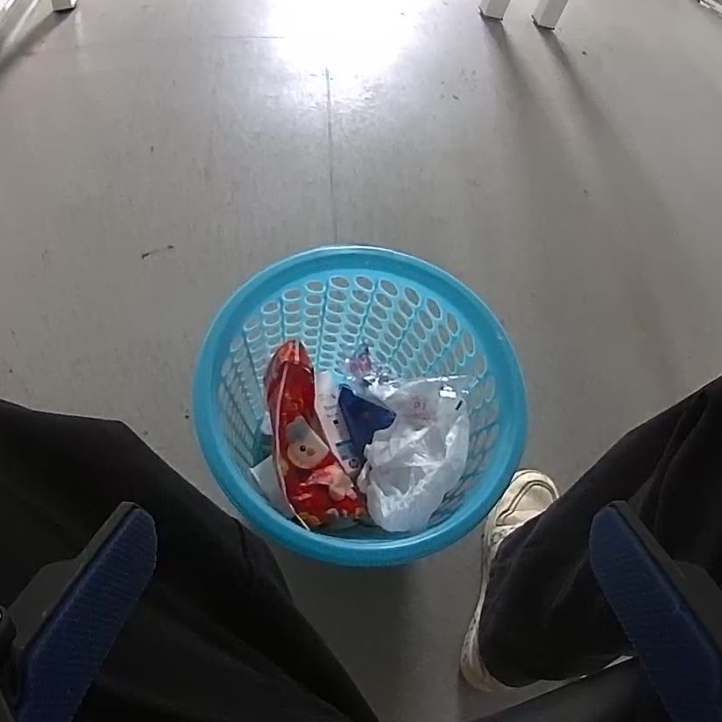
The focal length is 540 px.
Prompt: Suppose a light puff of air blows the white shoe slightly toward the camera's left. Do the white shoe and the red snack wrapper end up further apart or closer together?
Response: Closer together.

Prompt: Approaching the white shoe to sweep it over to the red snack wrapper: come at it from the right or left, in camera terms?
Response: Right.

